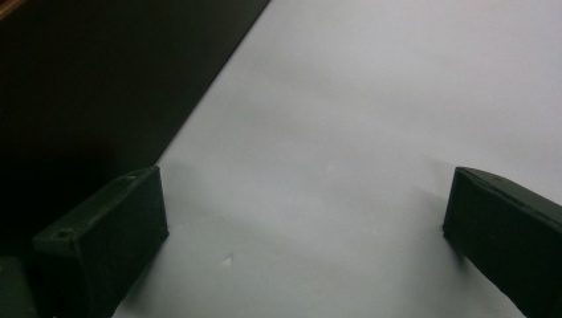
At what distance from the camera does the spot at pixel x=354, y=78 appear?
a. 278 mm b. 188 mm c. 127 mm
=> c.
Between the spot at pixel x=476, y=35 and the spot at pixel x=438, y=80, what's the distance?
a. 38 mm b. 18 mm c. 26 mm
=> a.
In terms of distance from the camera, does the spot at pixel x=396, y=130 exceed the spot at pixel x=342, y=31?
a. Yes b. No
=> b.
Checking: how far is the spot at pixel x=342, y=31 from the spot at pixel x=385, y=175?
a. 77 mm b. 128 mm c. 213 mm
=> a.
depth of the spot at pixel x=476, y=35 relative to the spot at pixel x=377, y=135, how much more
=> 24 mm
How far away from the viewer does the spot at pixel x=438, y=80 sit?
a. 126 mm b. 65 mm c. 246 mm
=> a.
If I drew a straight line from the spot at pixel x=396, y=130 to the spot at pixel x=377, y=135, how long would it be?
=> 9 mm
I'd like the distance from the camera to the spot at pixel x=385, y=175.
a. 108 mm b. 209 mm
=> a.
